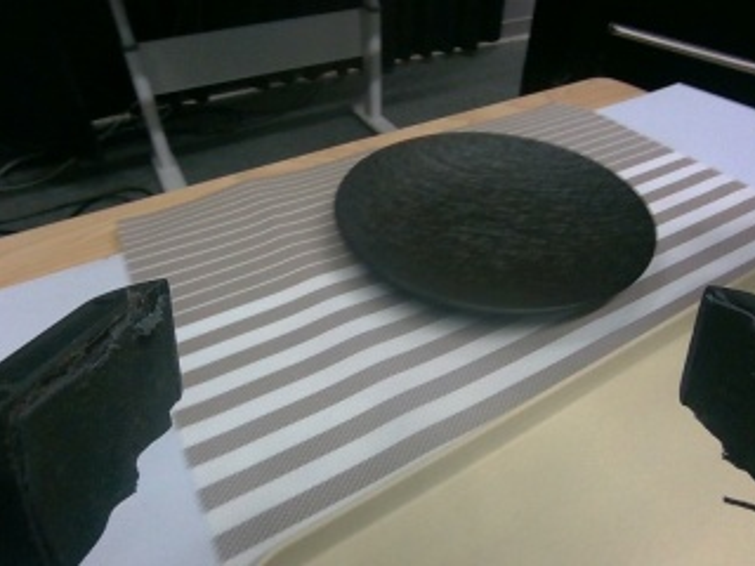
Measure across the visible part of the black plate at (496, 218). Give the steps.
Physical size ≈ 20.4 cm
Edges: (336, 224), (654, 224)
Apparent size = 654 - 336 = 318 px
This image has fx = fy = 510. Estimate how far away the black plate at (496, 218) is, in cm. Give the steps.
Distance from the camera = focal length · physical size / apparent size = 510 · 20.4 / 318 = 32.7 cm
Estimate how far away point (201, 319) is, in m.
0.30
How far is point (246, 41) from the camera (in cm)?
156.4
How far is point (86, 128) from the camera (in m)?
1.43
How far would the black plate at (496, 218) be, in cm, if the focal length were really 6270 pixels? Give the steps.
Distance from the camera = focal length · physical size / apparent size = 6270 · 20.4 / 318 = 402.2 cm
